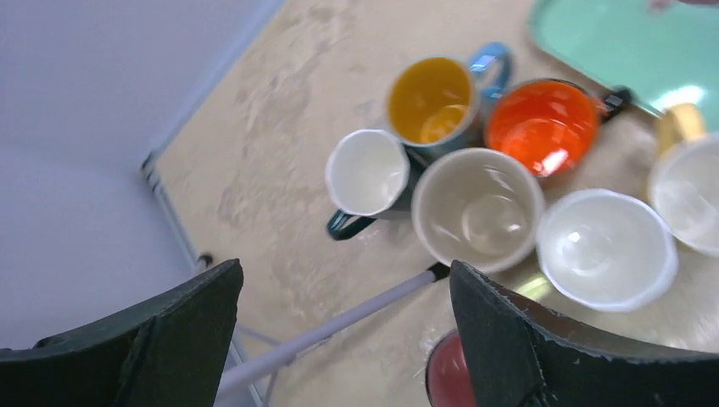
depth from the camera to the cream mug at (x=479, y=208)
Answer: 31.1 centimeters.
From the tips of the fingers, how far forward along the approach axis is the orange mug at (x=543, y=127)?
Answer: 21.5 centimeters.
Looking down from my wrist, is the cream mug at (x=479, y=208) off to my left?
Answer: No.
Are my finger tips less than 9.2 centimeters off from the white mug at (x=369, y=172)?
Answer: No.
